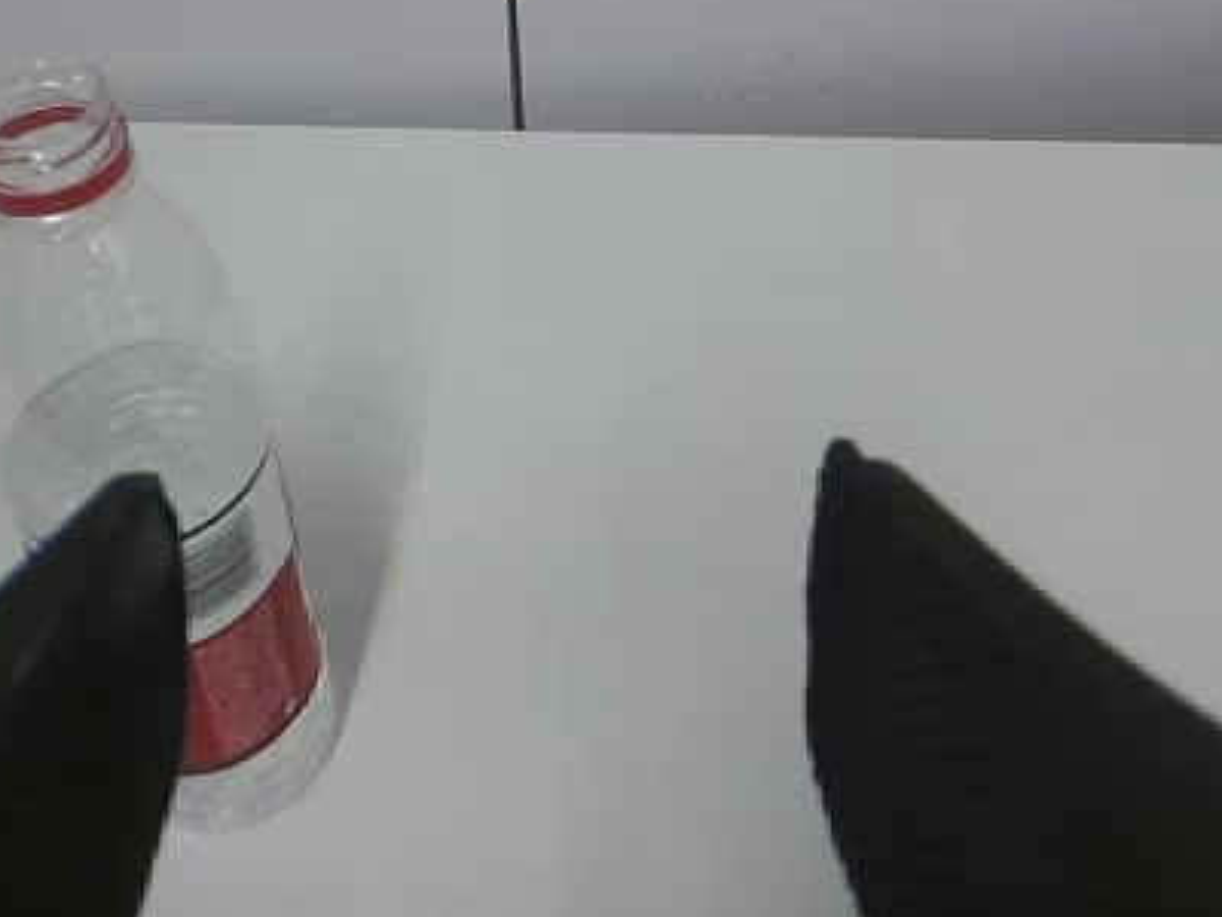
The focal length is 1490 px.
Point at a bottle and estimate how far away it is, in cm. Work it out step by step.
Position in the image: (120, 392)
Opposite edges: (5, 489), (268, 398)
Span in pixels = sqrt((268 - 5)**2 + (489 - 398)**2) = 278 px
Physical span ~ 5.6 cm
Distance from the camera = focal length * physical span / span in pixels = 1490 * 5.6 / 278 = 30.0 cm
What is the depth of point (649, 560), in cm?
47.2
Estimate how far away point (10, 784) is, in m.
0.08
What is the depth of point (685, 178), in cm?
61.2
